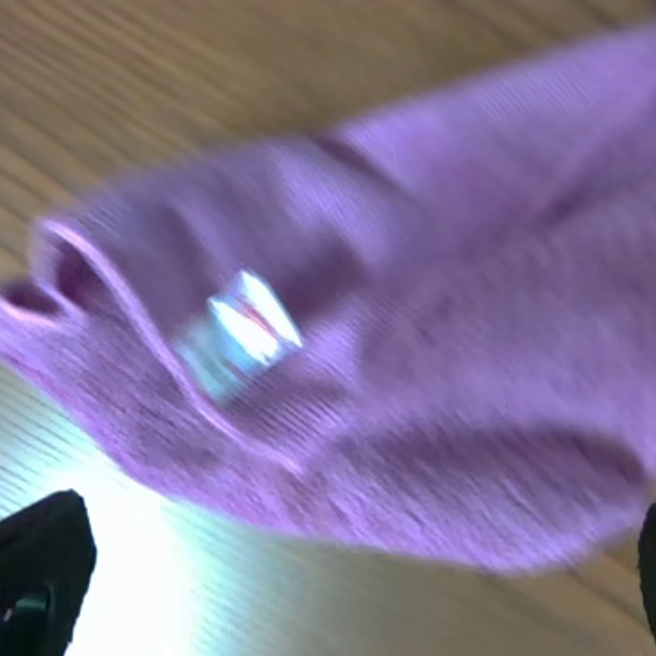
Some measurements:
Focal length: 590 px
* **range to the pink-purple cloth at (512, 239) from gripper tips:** 15.1 cm
